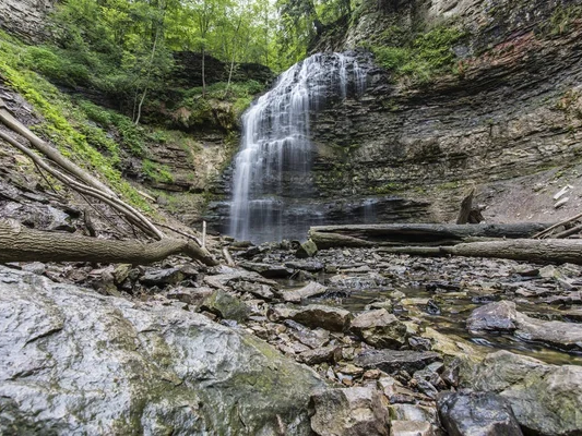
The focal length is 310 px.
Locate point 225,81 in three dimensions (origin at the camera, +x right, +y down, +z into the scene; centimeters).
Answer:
(-451, -935, 2094)

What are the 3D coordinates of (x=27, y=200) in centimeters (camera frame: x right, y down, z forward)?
(-329, -23, 371)

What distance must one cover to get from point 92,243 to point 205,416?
2.01m

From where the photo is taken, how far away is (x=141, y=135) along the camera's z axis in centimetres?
1546

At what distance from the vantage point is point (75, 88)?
46.8ft

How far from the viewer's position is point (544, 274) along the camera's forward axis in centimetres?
465

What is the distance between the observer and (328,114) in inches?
649

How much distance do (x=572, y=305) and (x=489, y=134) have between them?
12110 millimetres

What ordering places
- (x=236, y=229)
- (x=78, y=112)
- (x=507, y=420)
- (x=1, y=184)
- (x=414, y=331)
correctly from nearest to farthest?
(x=507, y=420)
(x=414, y=331)
(x=1, y=184)
(x=78, y=112)
(x=236, y=229)

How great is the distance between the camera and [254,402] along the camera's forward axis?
1.21 metres

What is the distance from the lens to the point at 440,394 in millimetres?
1617

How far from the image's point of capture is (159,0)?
16.7m

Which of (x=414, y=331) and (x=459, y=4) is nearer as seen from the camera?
(x=414, y=331)

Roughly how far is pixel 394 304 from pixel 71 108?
13668mm

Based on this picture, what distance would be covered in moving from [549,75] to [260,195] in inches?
505

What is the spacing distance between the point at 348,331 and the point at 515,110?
14.5 meters

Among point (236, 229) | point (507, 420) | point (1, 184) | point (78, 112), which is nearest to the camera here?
point (507, 420)

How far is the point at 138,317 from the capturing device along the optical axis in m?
1.45

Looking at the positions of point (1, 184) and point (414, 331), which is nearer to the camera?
point (414, 331)

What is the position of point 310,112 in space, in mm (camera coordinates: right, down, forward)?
(1002, -5591, 16507)

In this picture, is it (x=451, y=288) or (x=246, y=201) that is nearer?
(x=451, y=288)

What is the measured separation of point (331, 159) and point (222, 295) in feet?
45.6

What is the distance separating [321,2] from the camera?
78.6 ft
